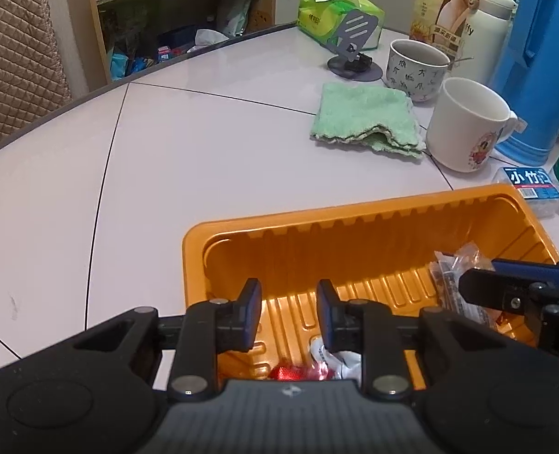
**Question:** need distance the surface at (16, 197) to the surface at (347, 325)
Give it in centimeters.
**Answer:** around 38 centimetres

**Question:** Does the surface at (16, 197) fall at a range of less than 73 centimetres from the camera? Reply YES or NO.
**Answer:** YES

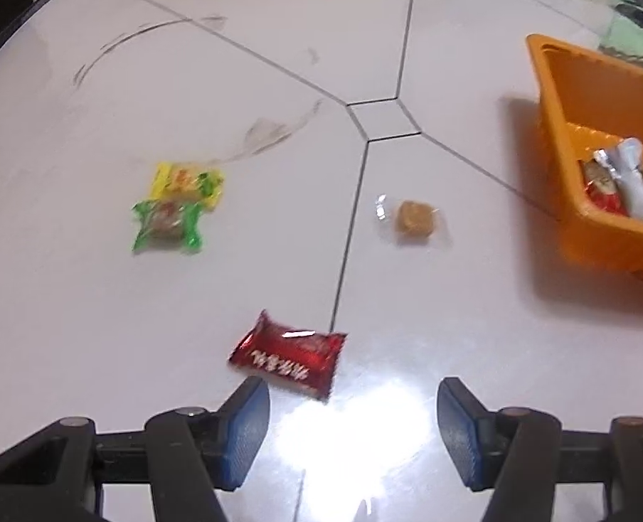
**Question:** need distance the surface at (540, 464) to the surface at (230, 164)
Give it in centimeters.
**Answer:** around 31 centimetres

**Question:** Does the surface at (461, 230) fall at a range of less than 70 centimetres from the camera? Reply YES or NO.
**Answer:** YES

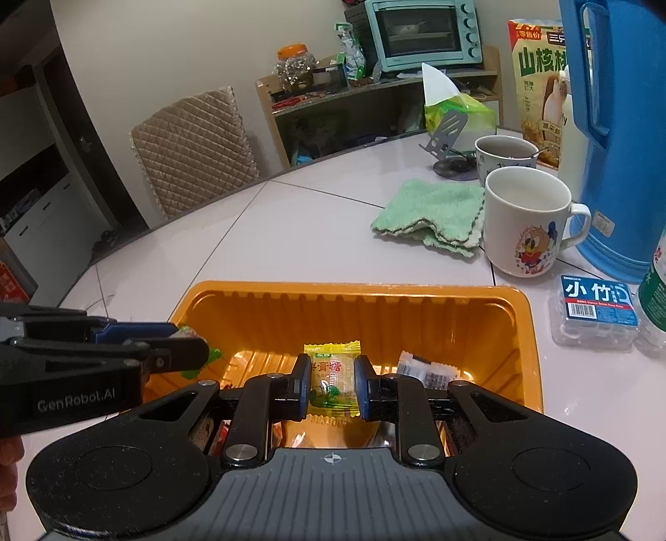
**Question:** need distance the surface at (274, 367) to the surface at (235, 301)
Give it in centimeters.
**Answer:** around 7 centimetres

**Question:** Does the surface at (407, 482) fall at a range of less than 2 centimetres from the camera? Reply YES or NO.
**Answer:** NO

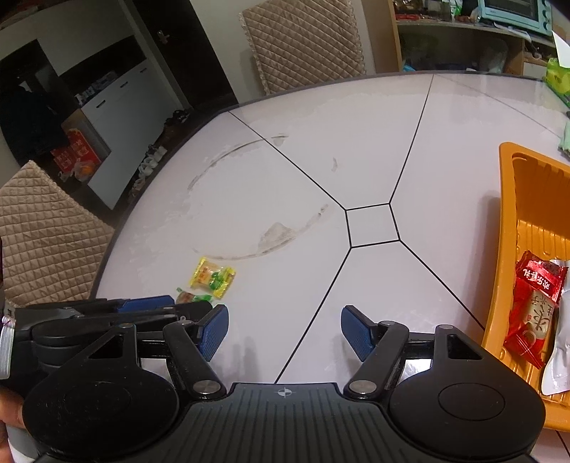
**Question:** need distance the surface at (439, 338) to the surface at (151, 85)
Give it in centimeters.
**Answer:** around 301 centimetres

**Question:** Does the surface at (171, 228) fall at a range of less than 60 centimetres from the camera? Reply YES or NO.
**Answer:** YES

